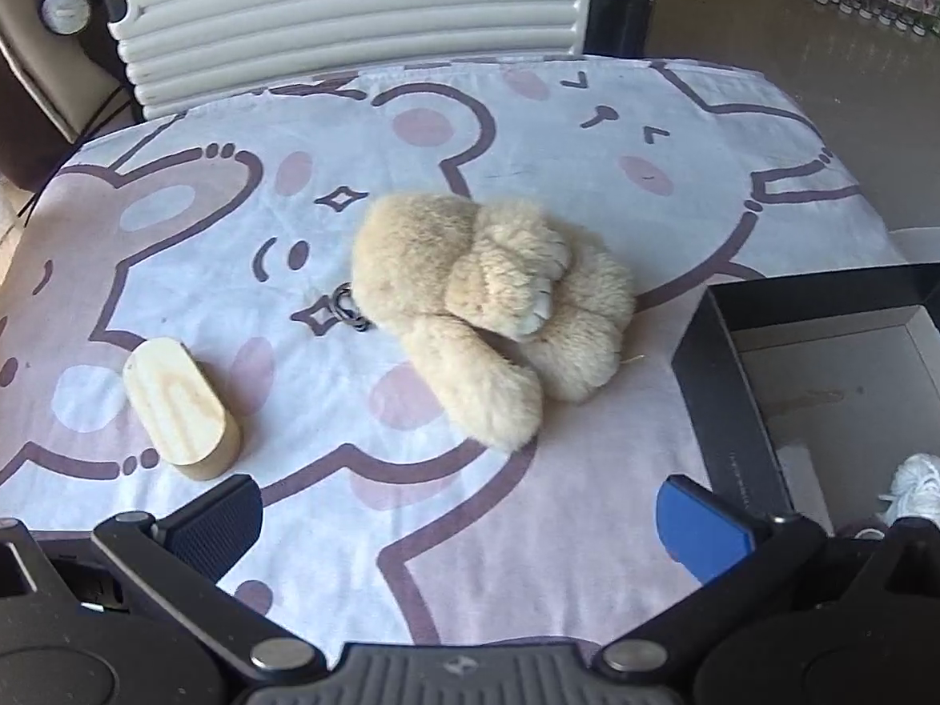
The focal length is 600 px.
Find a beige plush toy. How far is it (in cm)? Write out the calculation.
Location: (444, 268)
Endpoints: (411, 194), (584, 398)
Apparent span = √((584 − 411)² + (398 − 194)²) = 267 px
True span ≈ 13.6 cm
Distance from the camera = focal length × true span / apparent span = 600 × 13.6 / 267 = 30.6 cm
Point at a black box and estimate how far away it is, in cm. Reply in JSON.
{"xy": [871, 366], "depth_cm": 31.7}
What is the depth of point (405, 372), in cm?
32.9
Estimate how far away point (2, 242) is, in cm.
44.3
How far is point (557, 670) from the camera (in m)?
0.059
